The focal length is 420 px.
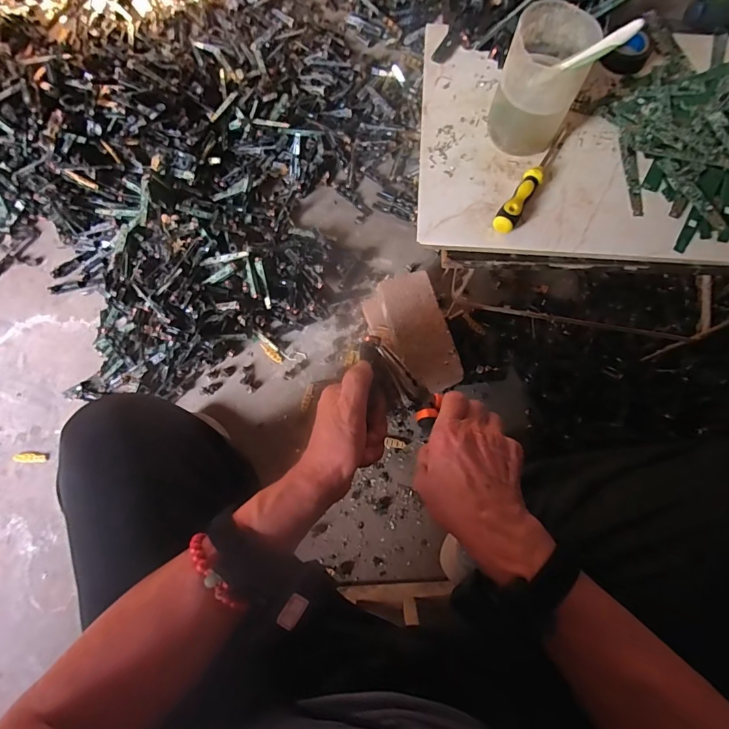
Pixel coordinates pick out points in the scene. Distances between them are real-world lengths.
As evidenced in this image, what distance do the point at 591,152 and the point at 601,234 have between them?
0.10 m

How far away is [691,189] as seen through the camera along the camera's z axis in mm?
423

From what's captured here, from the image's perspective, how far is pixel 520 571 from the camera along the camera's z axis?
11.42 inches

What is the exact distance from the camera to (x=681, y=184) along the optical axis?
42.6 centimetres

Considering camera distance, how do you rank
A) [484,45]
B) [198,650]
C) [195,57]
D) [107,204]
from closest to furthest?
[198,650] → [484,45] → [107,204] → [195,57]

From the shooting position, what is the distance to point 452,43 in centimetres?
47.6

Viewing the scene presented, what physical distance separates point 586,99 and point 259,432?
2.295 ft

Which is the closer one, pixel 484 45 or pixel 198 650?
pixel 198 650

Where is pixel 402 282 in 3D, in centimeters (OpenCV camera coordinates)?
(7.2, -15.3, 79.1)

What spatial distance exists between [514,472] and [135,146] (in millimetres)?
912

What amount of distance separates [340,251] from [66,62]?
24.25 inches

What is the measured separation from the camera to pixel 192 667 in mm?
287

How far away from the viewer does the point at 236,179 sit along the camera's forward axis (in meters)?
0.92

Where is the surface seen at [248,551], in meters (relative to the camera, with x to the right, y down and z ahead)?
(-0.083, 0.133, 0.301)

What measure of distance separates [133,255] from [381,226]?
0.51 metres

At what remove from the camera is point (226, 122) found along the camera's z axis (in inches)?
34.87

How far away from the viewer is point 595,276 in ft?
2.85

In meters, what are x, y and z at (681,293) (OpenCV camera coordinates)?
(0.603, -0.134, 0.805)

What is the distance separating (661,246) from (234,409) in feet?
2.29

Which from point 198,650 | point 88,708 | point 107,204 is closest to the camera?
point 88,708

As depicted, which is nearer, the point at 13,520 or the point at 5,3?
the point at 13,520

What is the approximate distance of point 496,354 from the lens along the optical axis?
830 mm

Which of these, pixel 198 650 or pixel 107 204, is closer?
pixel 198 650
